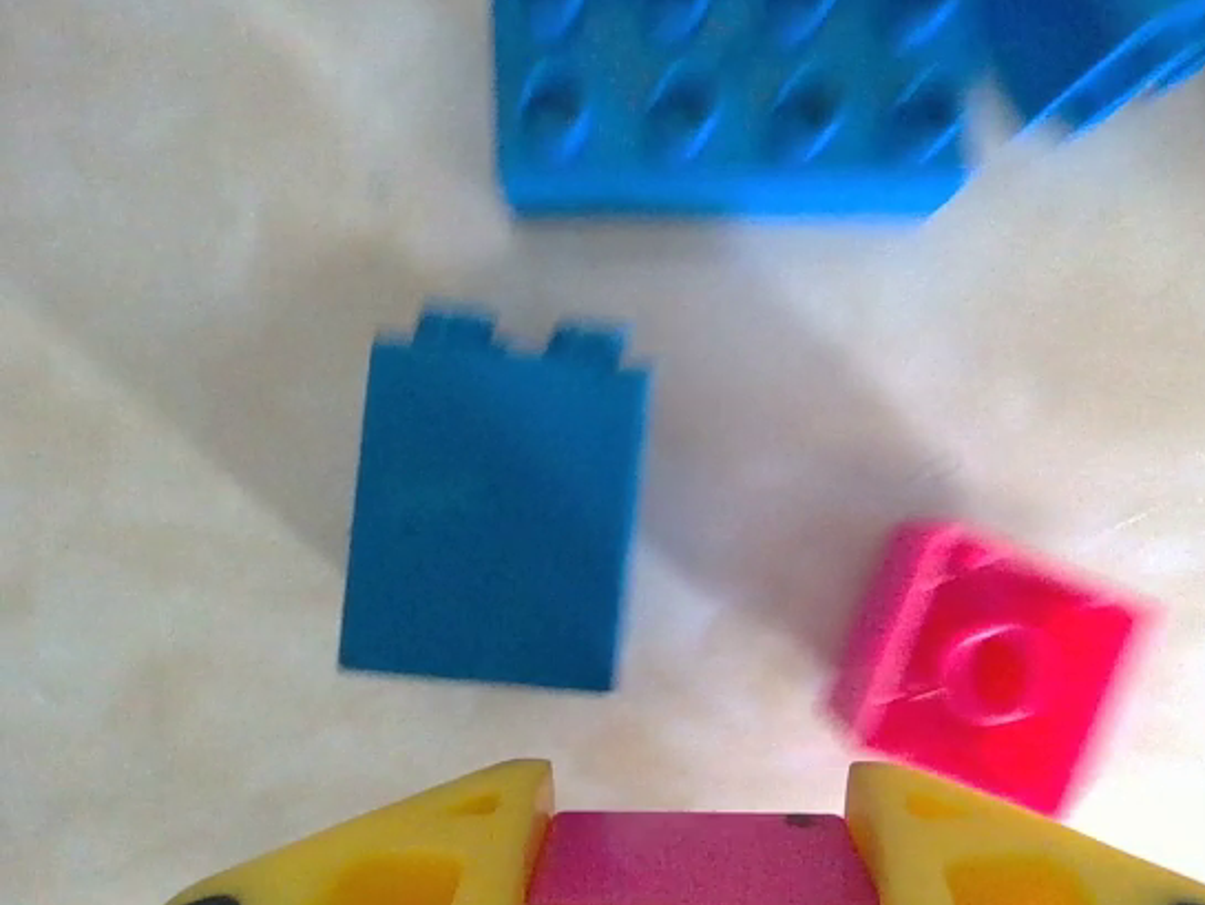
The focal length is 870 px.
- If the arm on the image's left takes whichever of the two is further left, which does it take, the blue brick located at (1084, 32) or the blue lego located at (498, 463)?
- The blue lego
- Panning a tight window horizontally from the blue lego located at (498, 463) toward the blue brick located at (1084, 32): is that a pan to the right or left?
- Right
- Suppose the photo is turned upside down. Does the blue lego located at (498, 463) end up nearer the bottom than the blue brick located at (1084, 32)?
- No
